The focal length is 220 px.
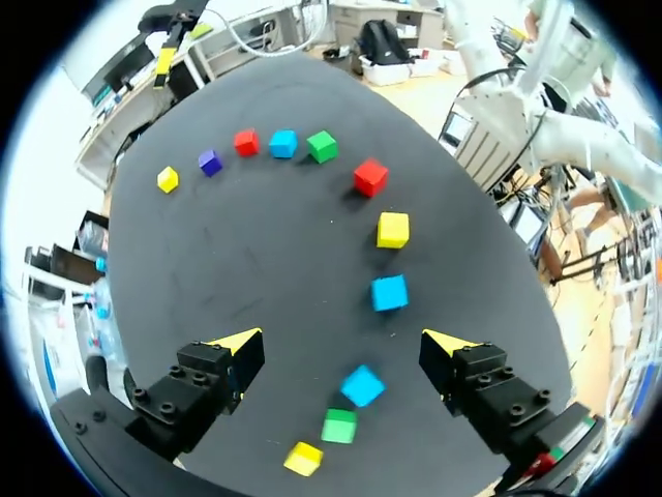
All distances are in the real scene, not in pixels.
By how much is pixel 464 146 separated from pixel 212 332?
2.464 ft

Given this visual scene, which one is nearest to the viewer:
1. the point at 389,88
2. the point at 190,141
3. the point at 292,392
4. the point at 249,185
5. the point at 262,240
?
the point at 292,392

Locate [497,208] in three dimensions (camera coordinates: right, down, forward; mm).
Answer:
(230, -66, 258)

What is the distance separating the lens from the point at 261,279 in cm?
24.9

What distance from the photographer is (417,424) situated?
0.618 ft

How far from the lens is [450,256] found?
9.59 inches

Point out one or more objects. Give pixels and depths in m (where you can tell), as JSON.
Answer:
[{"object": "yellow cube", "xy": [303, 458]}, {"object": "blue cube", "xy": [362, 385], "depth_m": 0.184}]

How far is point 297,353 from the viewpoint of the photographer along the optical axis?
22.3 centimetres

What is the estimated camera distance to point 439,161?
0.286 metres

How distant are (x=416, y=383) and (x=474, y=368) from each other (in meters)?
0.182

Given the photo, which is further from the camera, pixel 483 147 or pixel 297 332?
pixel 483 147

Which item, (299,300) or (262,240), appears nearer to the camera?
(299,300)

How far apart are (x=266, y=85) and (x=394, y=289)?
51.2 centimetres

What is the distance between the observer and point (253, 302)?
0.241 meters

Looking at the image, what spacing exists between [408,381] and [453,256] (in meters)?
0.158

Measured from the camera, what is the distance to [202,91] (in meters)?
0.411

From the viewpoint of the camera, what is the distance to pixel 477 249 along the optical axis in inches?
9.58

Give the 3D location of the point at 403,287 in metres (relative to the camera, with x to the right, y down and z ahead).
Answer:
(0.063, 0.034, 0.211)
